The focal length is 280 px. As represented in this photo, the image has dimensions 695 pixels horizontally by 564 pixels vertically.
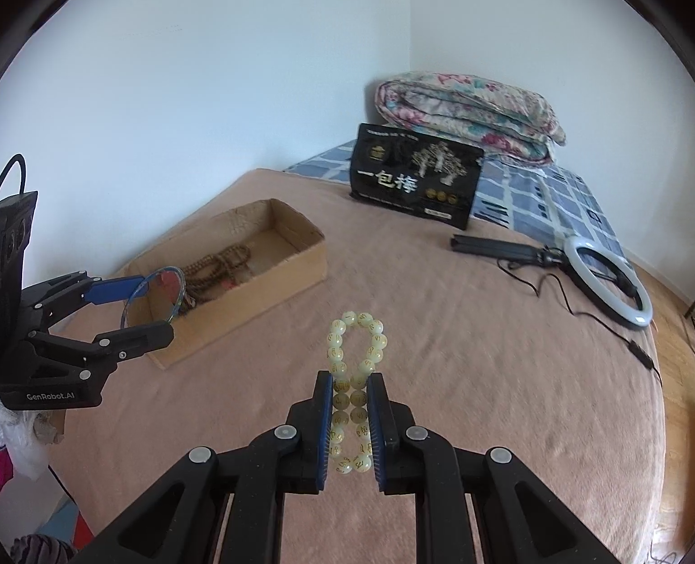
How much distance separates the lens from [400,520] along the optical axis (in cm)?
16.0

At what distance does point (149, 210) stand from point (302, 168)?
16.87 inches

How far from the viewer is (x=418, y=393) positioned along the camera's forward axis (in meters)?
0.249

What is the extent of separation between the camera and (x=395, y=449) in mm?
68

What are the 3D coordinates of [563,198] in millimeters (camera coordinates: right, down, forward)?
(732, -307, 708)

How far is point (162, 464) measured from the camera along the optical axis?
18.4cm

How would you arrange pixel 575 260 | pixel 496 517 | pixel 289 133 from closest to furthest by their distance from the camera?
pixel 496 517 → pixel 575 260 → pixel 289 133

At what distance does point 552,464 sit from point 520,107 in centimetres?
102.8

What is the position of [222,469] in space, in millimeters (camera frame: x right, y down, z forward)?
(-35, 51, 58)

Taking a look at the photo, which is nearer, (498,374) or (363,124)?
(498,374)

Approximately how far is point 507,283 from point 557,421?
21.4 centimetres

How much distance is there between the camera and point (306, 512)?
0.547 feet

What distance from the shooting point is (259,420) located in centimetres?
22.9

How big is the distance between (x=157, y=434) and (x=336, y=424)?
24.1 centimetres

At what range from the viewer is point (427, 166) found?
1.471 feet

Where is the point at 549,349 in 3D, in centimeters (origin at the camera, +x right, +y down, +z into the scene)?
(25.7, 7.9, 27.7)

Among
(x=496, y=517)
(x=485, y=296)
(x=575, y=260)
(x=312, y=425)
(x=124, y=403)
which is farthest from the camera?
(x=575, y=260)

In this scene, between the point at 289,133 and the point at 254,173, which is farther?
the point at 289,133

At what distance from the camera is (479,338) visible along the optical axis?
0.296 m

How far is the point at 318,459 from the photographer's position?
0.065 metres

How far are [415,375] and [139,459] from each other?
31.0 centimetres

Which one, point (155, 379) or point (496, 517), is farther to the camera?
point (155, 379)

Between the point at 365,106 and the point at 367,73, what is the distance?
0.154m
